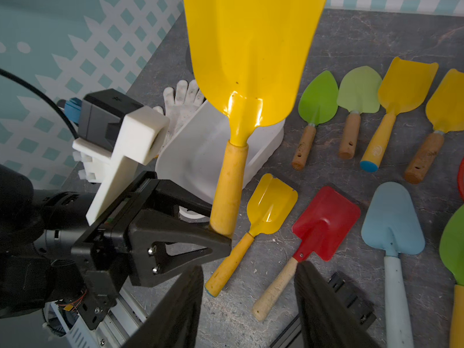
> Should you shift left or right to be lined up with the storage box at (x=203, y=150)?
In the photo, the storage box at (x=203, y=150) is found to the left of the gripper.
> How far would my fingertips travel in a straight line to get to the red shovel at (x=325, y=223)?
The gap from the gripper tips to the red shovel at (x=325, y=223) is around 24.3 cm.
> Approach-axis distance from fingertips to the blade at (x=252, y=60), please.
Ignoring sideways offset, the blade at (x=252, y=60) is ahead of the fingertips along the gripper's axis by 7.6 cm.
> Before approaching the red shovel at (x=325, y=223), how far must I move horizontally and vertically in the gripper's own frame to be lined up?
In the end effector's frame, pointing the fingers straight at the red shovel at (x=325, y=223) calls for a shift of 11.9 cm right and 11.9 cm down.
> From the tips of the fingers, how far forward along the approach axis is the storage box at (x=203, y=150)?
Depth-wise, along the approach, the storage box at (x=203, y=150) lies in front of the fingers by 33.5 cm.
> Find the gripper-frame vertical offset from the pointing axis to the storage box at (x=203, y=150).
The TCP, moving up or down in the gripper frame to center on the storage box at (x=203, y=150), needs to go 7.1 cm down.
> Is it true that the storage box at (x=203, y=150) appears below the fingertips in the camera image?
No.
